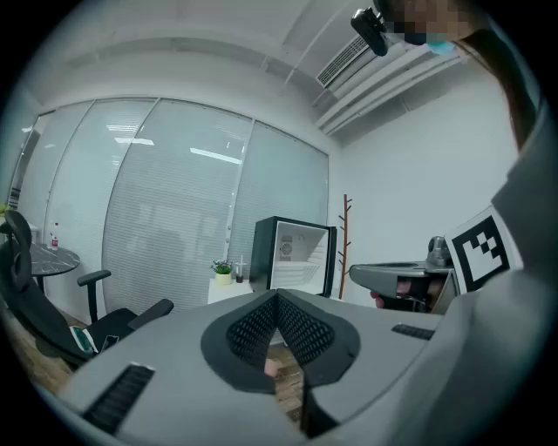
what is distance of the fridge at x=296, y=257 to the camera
~95.4 centimetres.

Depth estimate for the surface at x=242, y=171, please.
~113.1 centimetres.

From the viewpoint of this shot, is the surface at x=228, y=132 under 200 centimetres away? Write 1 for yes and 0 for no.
1

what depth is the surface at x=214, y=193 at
~101.6 centimetres.

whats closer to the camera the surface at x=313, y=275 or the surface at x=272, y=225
The surface at x=272, y=225.

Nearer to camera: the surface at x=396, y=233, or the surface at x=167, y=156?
The surface at x=167, y=156.

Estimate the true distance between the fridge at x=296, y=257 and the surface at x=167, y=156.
~135.6 centimetres.

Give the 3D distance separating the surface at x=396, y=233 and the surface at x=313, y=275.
~94.0 centimetres.

